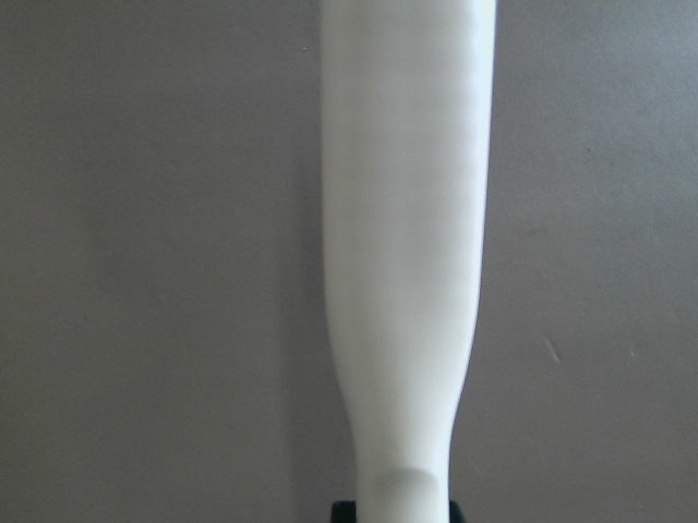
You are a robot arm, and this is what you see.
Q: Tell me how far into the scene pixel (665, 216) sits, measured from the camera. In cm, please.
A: 28.0
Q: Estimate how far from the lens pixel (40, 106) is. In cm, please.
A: 25.3
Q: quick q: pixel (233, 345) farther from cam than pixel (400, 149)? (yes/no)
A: yes
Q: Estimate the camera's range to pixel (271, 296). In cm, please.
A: 26.9
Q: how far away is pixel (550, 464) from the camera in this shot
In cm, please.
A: 28.6
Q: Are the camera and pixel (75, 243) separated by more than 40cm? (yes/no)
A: no
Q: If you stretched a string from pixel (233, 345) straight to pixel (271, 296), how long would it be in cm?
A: 3.3
